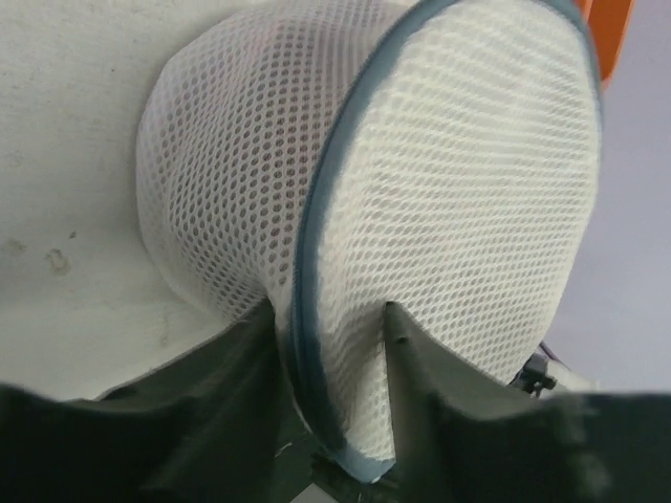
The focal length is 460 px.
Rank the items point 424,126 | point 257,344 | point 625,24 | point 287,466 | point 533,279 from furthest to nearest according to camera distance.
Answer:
point 625,24
point 287,466
point 533,279
point 424,126
point 257,344

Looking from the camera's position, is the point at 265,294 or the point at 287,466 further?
the point at 287,466

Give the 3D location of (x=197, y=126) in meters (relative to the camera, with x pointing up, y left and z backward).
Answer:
(0.042, 0.047, -0.155)

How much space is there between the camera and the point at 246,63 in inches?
5.85

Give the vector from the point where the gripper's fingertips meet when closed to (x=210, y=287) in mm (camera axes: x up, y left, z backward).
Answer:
(6, 43, -10)

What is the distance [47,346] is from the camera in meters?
0.19

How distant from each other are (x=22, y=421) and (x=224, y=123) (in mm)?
120

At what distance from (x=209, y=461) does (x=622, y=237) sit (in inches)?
30.32

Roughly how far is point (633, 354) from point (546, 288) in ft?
2.08

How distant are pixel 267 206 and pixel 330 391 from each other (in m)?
0.05

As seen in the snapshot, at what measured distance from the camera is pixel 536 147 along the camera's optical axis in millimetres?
169

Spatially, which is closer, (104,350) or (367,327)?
(367,327)

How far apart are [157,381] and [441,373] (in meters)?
0.05

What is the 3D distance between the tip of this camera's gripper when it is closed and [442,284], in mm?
38

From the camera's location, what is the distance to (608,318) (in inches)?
27.78

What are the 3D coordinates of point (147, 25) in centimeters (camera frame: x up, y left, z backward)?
(8.9, 7.4, -18.1)

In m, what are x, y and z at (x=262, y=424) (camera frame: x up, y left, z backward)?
(-0.041, 0.017, -0.108)

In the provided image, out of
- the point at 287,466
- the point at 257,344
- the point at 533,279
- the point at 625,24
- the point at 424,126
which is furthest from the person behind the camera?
the point at 625,24

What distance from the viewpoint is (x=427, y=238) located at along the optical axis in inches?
5.51

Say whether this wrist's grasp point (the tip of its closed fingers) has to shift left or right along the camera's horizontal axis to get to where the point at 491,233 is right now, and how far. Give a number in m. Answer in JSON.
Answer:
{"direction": "right", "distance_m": 0.057}

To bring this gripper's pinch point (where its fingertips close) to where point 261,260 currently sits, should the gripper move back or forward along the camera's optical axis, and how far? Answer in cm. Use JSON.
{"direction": "back", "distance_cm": 2.1}

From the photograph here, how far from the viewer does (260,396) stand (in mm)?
105

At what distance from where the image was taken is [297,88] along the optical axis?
0.14 meters

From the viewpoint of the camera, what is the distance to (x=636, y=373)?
69.0 cm

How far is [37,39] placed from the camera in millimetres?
153

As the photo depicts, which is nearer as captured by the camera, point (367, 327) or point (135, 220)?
point (367, 327)

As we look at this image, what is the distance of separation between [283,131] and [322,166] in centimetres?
2.9
